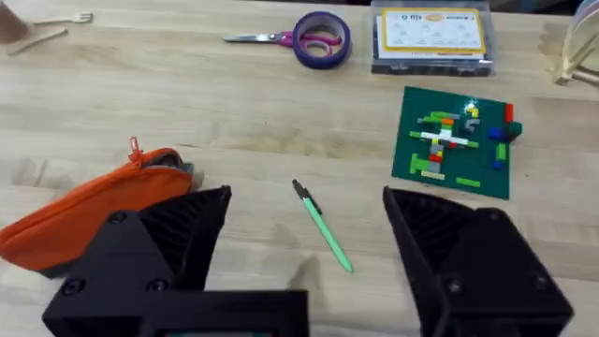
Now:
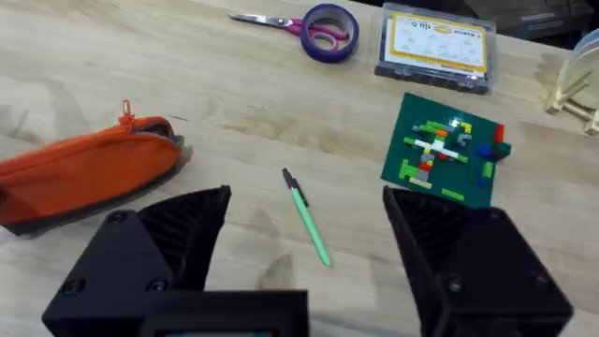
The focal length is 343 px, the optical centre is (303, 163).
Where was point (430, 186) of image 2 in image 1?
[443, 177]
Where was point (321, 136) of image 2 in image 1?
[326, 142]
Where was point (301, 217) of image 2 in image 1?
[317, 226]
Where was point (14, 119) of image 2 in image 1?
[36, 169]
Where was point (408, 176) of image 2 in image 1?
[419, 170]
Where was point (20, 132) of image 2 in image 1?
[42, 181]
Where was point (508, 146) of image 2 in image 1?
[519, 125]
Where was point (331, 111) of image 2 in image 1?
[333, 117]
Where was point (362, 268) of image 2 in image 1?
[385, 269]
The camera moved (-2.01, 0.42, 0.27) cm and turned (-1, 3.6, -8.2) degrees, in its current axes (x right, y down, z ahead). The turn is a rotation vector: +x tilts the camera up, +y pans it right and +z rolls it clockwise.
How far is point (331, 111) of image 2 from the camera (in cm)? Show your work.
Same point in image 1: (333, 117)
Lens distortion: small
With the camera's turn undone = (333, 117) rotated by (1, -3.6, 8.2) degrees = (318, 114)
Parallax in x = 318 − 331 = -13 px
Pixels from centre = 318 − 303 = 15 px
Depth = (focal length × move right − pixels from centre × move ahead) ÷ parallax = (343 × (-2.01) − 15 × 0.27) ÷ (-13) = (-689.43 − 4.05) ÷ (-13) = -693.48 ÷ (-13) = 53.3 cm
